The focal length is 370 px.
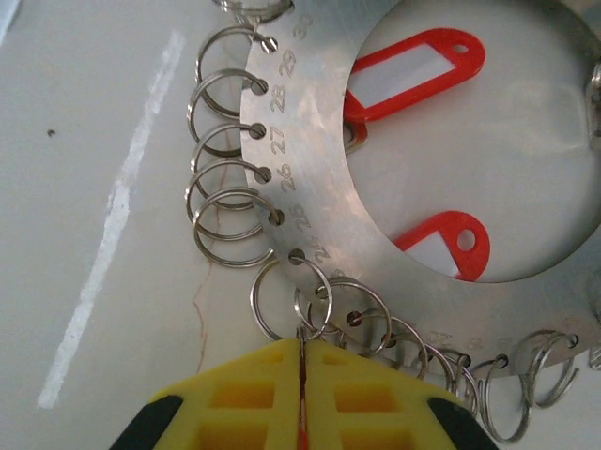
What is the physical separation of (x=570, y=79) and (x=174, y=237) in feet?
0.43

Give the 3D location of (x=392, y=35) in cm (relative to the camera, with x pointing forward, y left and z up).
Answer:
(11.0, -2.8, 5.7)

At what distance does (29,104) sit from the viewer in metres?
0.10

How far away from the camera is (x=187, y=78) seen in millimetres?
103

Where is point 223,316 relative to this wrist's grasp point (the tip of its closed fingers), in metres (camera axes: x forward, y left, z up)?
(0.007, 0.022, 0.009)

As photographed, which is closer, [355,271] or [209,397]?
[209,397]

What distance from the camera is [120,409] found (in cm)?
9.6

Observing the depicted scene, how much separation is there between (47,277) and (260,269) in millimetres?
56

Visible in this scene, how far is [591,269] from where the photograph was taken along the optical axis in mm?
112

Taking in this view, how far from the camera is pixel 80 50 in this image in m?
0.10

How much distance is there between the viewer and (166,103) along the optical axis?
102 mm

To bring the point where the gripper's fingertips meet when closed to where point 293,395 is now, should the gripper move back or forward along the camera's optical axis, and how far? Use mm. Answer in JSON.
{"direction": "back", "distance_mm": 29}

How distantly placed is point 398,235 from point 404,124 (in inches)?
1.30

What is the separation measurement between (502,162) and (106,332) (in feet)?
0.41

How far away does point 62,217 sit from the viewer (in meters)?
0.10

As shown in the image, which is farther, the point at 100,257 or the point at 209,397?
the point at 100,257

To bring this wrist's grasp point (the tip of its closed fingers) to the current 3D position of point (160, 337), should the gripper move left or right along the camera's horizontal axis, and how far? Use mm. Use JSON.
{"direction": "left", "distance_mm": 39}

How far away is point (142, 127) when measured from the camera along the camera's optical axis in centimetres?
10.1

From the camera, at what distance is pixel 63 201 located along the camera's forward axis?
9.8cm

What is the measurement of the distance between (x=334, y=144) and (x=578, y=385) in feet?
0.34

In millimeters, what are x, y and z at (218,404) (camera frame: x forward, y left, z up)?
(67, 15, -33)

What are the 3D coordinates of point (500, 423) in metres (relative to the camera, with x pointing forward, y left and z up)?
(0.107, -0.059, -0.058)

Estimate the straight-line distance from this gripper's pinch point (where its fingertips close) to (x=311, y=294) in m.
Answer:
0.02

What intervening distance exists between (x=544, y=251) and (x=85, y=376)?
0.445 feet

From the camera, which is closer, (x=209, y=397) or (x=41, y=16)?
(x=209, y=397)
